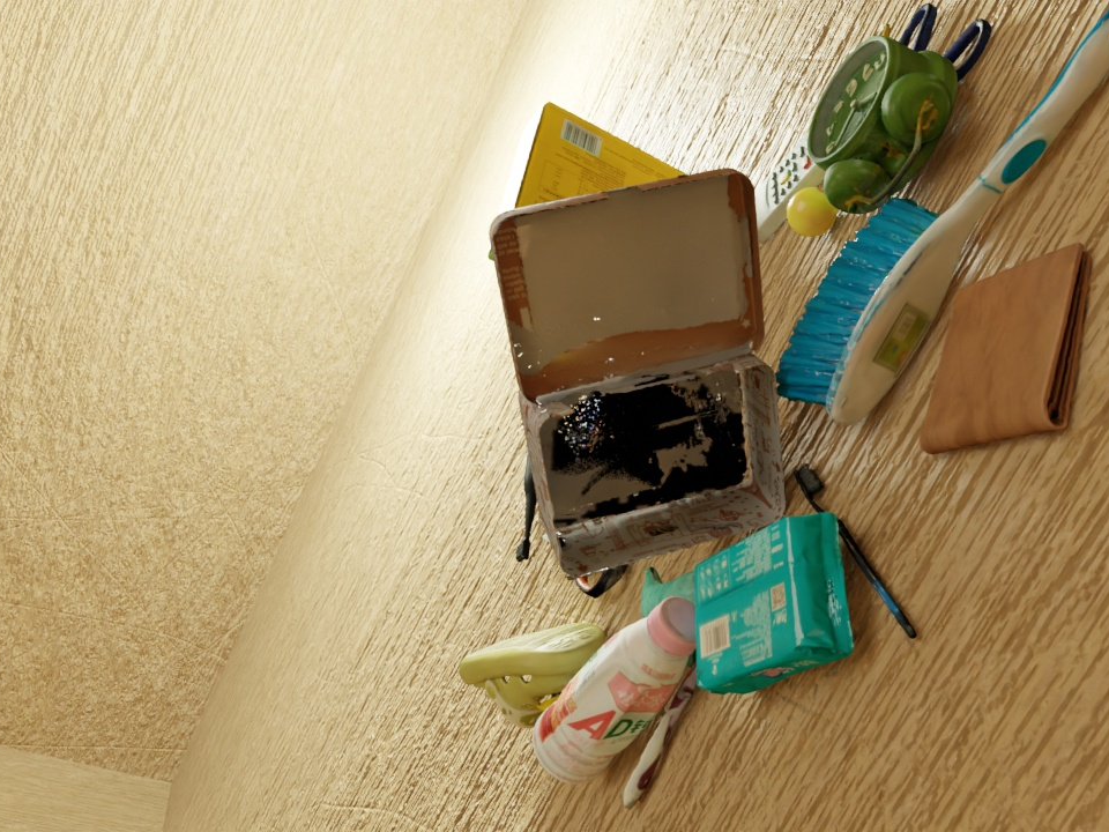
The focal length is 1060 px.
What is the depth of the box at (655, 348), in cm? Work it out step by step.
Endpoints: (619, 187), (674, 551)
Actual size ≈ 25.6 cm
Apparent size = √((674 - 619)² + (551 - 187)²) = 368 px
Depth = focal length · actual size / apparent size = 1060 · 25.6 / 368 = 73.7 cm
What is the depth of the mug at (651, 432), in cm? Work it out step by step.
Endpoints: (652, 378), (652, 502)
Actual size ≈ 11.3 cm
Apparent size = 502 - 378 = 124 px
Depth = focal length · actual size / apparent size = 1060 · 11.3 / 124 = 96.6 cm
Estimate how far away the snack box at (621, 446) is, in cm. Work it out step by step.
Endpoints: (600, 390), (600, 518)
Actual size ≈ 12.4 cm
Apparent size = 518 - 390 = 128 px
Depth = focal length · actual size / apparent size = 1060 · 12.4 / 128 = 102.7 cm
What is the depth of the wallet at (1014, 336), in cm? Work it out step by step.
Endpoints: (1082, 245), (924, 450)
Actual size ≈ 15.1 cm
Apparent size = √((1082 - 924)² + (450 - 245)²) = 259 px
Depth = focal length · actual size / apparent size = 1060 · 15.1 / 259 = 61.8 cm
